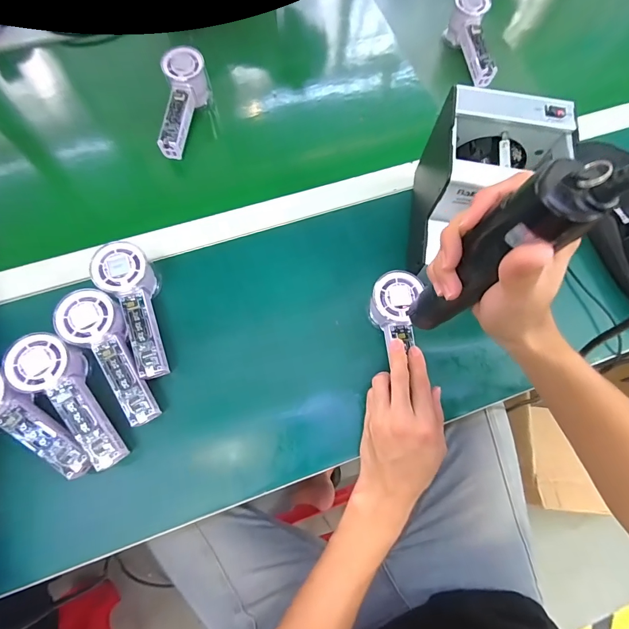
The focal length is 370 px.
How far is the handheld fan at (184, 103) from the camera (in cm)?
52.5
